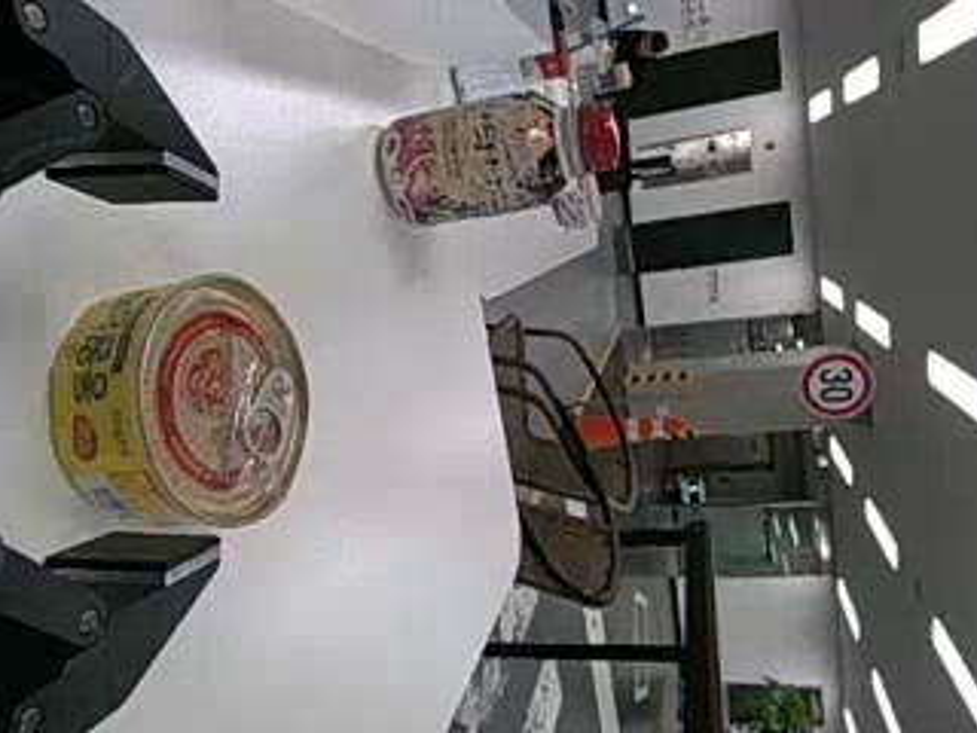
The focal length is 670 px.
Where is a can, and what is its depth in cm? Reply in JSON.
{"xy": [175, 380], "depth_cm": 18.3}
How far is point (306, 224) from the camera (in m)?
0.30
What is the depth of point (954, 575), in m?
4.52
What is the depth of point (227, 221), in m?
0.25
